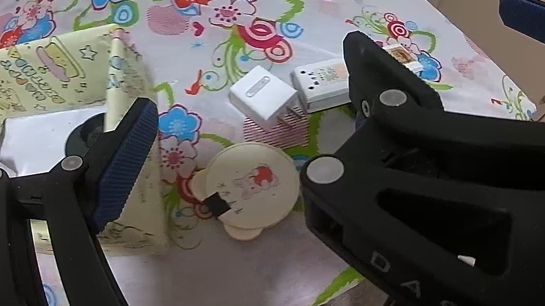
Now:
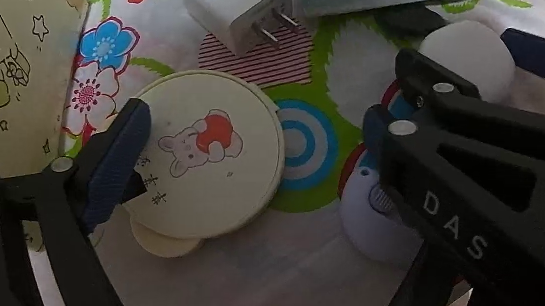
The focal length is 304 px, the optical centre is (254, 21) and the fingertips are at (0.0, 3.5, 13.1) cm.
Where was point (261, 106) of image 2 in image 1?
[286, 160]
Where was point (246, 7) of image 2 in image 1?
[274, 109]
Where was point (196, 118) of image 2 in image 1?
[252, 168]
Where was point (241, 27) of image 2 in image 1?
[271, 118]
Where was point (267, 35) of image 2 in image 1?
[283, 120]
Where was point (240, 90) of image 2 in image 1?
[274, 153]
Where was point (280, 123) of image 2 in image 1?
[295, 168]
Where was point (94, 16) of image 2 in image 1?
[163, 103]
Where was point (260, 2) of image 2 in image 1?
[281, 105]
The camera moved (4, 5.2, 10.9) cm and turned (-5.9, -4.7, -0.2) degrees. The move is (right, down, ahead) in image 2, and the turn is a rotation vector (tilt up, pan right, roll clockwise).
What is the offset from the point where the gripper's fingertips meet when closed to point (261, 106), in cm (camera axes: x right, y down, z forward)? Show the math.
Match in image 1: (286, 160)
Lens distortion: too large to triangulate
Estimated depth ≈ 11.9 cm
Right of the camera = (x - centre x) × depth / focal length = (261 - 254) × 11.9 / 304 = 0.3 cm
Down from the camera = (y - centre y) × depth / focal length = (106 - 21) × 11.9 / 304 = 3.3 cm
Offset = (right, down, depth) - fingertips = (0.3, 3.3, 11.9) - (0.0, 3.5, 13.1) = (0.3, -0.2, -1.2) cm
Would closing now pinch that exact spot? yes
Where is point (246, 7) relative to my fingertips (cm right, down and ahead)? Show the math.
Match in image 1: (274, 109)
Lens distortion: small
Corrected for the turn = (274, 109) rotated by (5.9, 4.7, 0.2) degrees = (298, 77)
Disparity in y = 77 - 7 = 70 px
Pixels from centre = 77 - 21 = 56 px
Depth = (focal length × move down - pixels from centre × move ahead) / disparity = (304 × 5.2 - 56 × 10.9) / 70 = (1580.8 - 610.4) / 70 = 970.4 / 70 = 13.9 cm
Right of the camera = (x - centre x) × depth / focal length = (246 - 254) × 13.9 / 304 = -0.4 cm
Down from the camera = (y - centre y) × depth / focal length = (7 - 21) × 13.9 / 304 = -0.6 cm
Offset = (right, down, depth) - fingertips = (-0.4, -0.6, 13.9) - (0.0, 3.5, 13.1) = (-0.4, -4.1, 0.8) cm
Would closing now pinch that exact spot? no
